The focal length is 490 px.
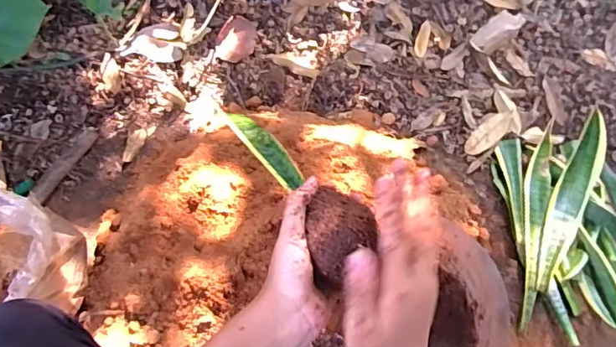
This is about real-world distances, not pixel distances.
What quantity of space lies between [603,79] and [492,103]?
214 millimetres

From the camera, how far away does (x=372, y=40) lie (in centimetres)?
106.1

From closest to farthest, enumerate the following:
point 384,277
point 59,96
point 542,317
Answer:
1. point 384,277
2. point 542,317
3. point 59,96

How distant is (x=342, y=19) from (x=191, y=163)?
1.607 feet

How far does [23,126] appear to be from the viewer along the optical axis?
96.0cm

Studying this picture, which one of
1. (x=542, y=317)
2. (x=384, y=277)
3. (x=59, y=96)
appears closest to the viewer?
(x=384, y=277)

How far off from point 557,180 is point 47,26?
1065mm

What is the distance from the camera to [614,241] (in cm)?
87.0

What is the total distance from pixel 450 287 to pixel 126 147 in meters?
0.664

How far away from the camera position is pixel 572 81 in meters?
1.011

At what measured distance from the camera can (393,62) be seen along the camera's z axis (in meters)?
1.040

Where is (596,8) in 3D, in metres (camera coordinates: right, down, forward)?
(0.589, -0.340, 1.045)

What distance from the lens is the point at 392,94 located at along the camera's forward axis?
1018mm

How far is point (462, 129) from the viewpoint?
99.2cm

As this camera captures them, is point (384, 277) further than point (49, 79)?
No

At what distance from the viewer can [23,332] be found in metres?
0.382

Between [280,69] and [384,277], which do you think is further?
[280,69]

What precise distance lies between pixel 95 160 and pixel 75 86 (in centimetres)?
17.6

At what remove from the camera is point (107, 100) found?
1011 mm

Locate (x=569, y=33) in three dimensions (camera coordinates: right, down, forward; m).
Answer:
(0.529, -0.287, 1.033)

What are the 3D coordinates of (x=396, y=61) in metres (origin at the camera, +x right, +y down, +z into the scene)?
(0.185, -0.237, 1.042)

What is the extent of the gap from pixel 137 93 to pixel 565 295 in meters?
0.885

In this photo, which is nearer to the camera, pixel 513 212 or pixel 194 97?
pixel 513 212
